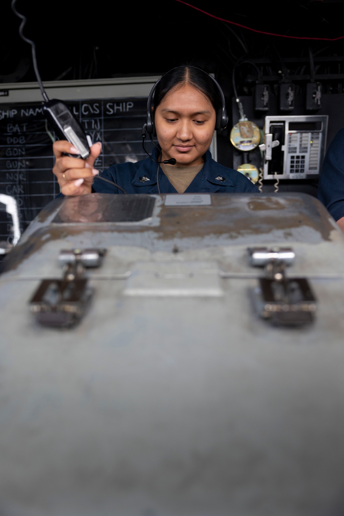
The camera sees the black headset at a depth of 129cm.
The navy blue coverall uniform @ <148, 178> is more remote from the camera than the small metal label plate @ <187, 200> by 44cm.
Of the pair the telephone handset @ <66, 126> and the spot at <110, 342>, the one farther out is the telephone handset @ <66, 126>.
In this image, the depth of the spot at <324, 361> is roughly 63cm.
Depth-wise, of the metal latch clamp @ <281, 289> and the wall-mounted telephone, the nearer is the metal latch clamp.
